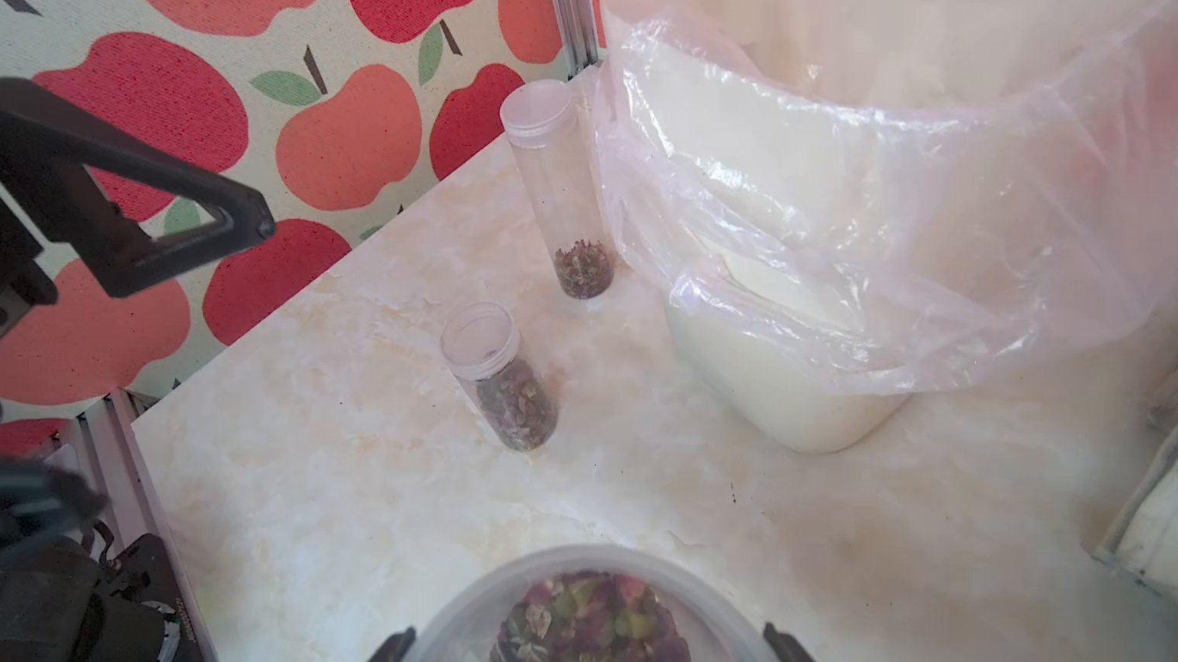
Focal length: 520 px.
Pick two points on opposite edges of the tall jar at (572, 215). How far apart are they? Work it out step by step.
Actual size ≈ 18.2 cm
Opposite edges: (528, 83), (599, 294)
Size in pixels = √((599 − 528)² + (294 − 83)²) = 223 px
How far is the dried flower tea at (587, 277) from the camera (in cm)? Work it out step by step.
Actual size ≈ 5.3 cm
Opposite edges: (575, 243), (595, 296)
Size in pixels = √((595 − 575)² + (296 − 243)²) = 57 px
Distance = focal length × actual size / size in pixels = 520 × 5.3 / 57 = 48.4 cm
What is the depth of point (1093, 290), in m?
0.17
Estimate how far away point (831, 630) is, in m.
0.32
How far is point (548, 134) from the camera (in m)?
0.37
